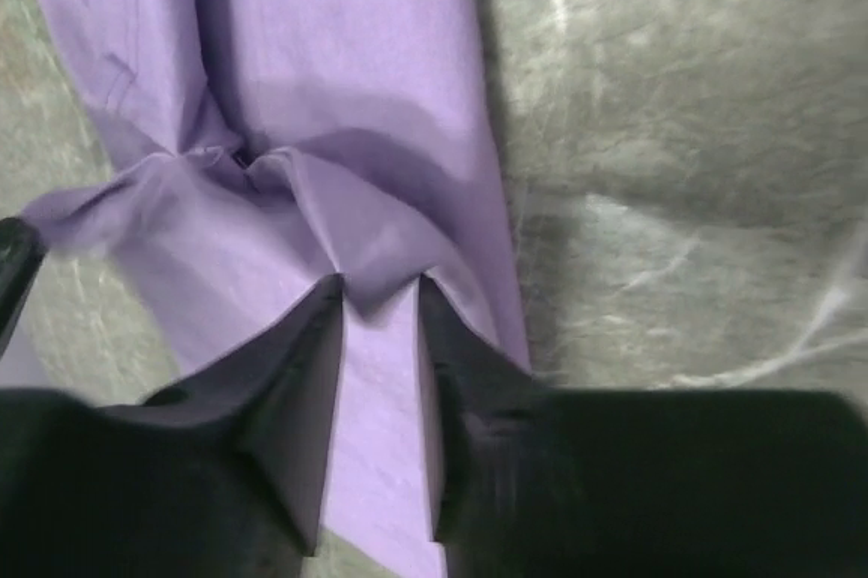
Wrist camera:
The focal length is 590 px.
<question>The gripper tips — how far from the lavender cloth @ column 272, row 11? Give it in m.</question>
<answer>Approximately 0.105 m.</answer>
